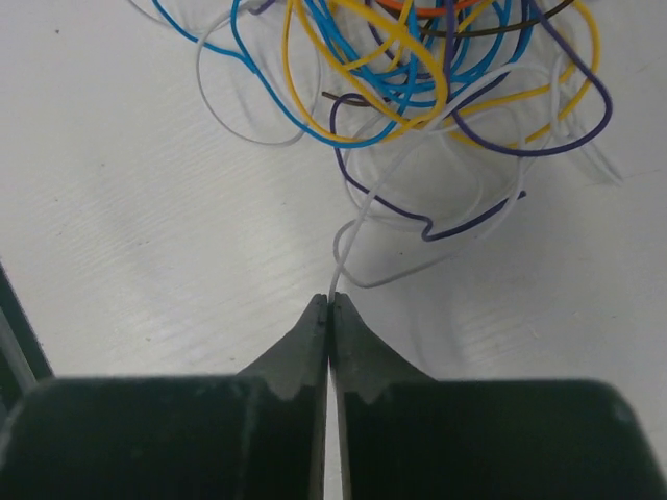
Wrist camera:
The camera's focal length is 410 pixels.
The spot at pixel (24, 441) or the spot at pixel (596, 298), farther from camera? spot at pixel (596, 298)
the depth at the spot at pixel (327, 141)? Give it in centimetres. 15.8
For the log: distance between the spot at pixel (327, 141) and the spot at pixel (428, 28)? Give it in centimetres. 5.3
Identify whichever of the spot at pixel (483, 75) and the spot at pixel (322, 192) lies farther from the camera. spot at pixel (322, 192)
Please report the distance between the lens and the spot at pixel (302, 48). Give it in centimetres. 16.2
